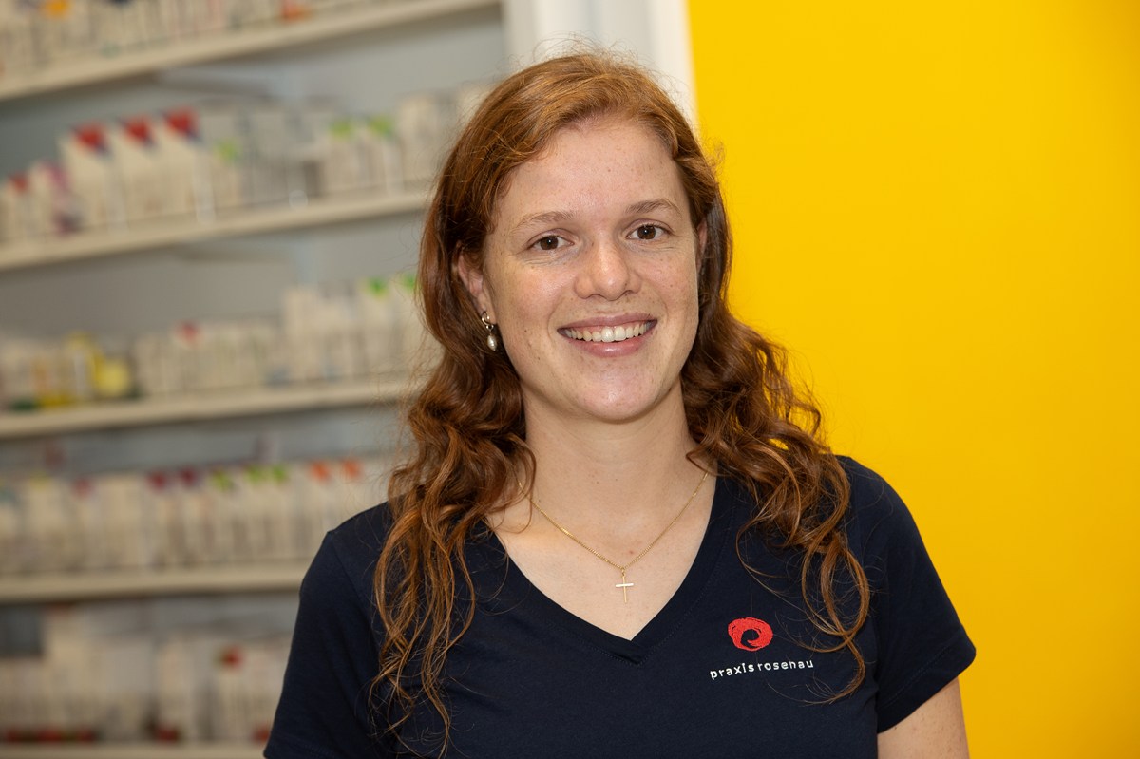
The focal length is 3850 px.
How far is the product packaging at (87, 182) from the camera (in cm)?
468.4
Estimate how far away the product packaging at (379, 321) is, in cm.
437.6
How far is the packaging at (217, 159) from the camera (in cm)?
453.1
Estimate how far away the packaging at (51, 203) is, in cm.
473.4
